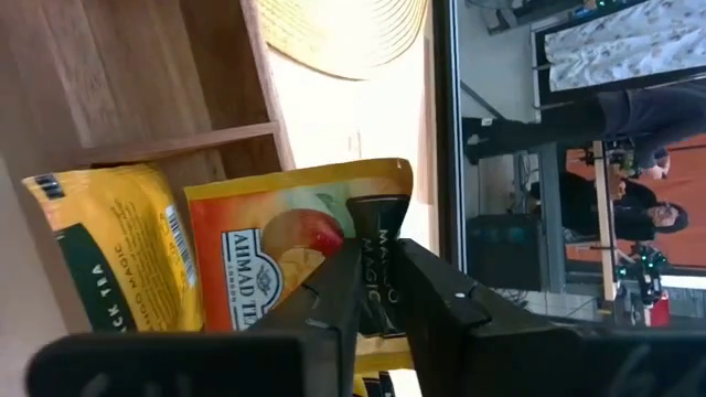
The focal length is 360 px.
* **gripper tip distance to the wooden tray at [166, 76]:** 120mm
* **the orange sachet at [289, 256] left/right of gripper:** Left
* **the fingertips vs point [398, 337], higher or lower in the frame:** Higher
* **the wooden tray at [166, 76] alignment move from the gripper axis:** Left: 89mm, up: 51mm
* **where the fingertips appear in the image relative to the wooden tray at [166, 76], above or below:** Below
